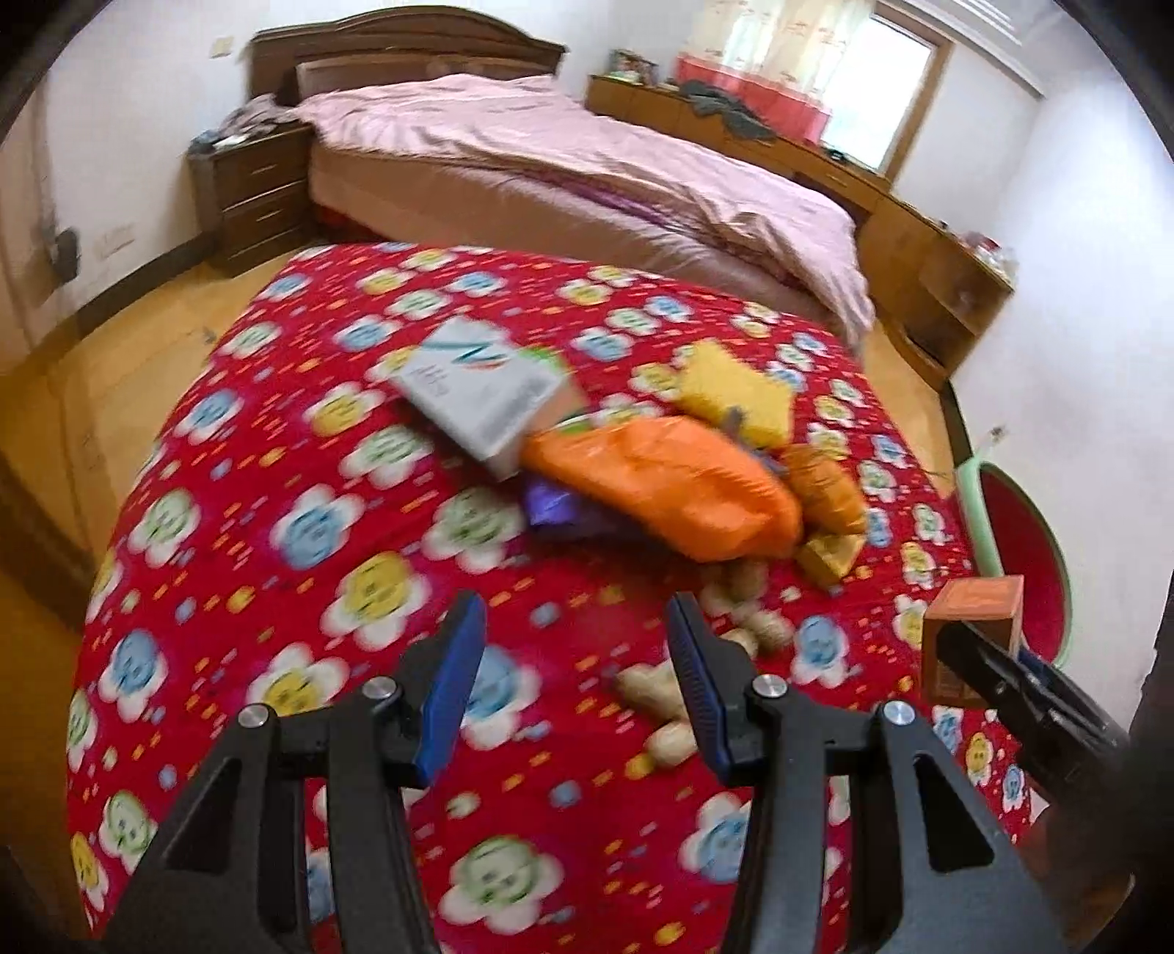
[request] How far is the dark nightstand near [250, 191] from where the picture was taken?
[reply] Estimated at 99.4 centimeters.
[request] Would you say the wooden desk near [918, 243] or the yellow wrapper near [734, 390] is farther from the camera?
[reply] That's the wooden desk.
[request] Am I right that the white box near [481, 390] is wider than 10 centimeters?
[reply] no
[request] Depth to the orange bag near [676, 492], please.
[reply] Roughly 17.7 centimeters from the viewpoint.
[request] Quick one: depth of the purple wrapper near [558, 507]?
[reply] That's 18.8 centimeters.
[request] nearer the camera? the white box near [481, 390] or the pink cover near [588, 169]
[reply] The white box.
